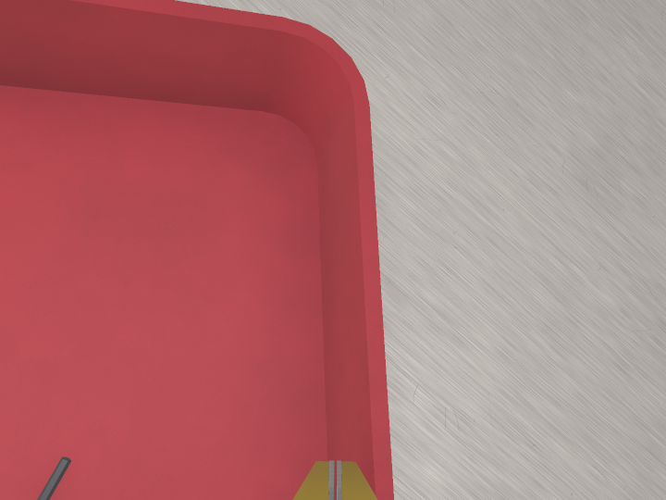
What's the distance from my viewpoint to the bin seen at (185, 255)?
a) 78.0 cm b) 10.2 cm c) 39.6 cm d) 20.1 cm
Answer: d
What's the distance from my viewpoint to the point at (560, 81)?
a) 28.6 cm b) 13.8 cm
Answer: a
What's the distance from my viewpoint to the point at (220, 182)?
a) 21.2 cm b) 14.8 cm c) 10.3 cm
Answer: a
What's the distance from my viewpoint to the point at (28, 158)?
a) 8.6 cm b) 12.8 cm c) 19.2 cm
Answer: c
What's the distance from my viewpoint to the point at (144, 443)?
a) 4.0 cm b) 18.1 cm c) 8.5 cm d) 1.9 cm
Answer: b
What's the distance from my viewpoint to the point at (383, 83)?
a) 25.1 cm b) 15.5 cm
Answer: a
